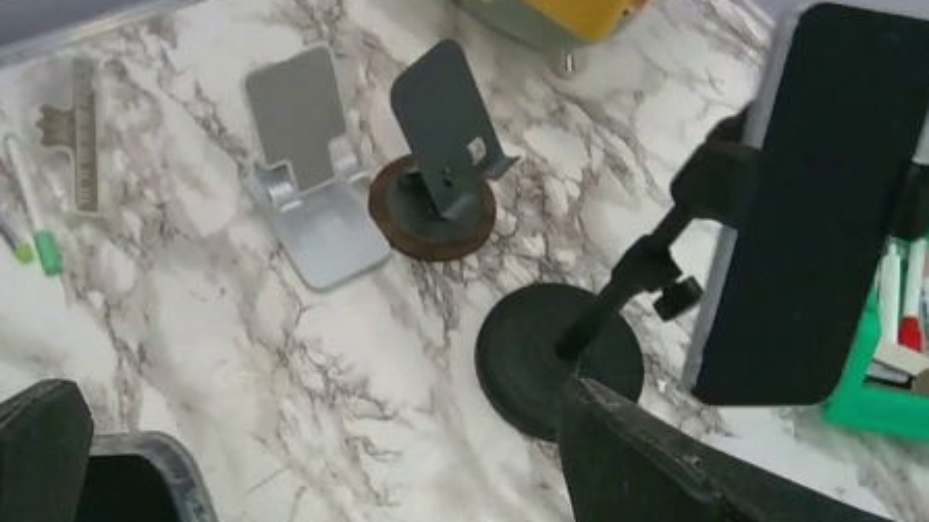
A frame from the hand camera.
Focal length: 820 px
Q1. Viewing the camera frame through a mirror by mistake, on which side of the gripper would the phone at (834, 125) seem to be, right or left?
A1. Left

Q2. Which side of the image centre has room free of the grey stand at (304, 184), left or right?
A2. Right

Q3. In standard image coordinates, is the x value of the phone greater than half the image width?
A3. Yes

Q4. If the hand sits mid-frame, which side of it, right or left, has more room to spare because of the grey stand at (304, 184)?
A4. Right

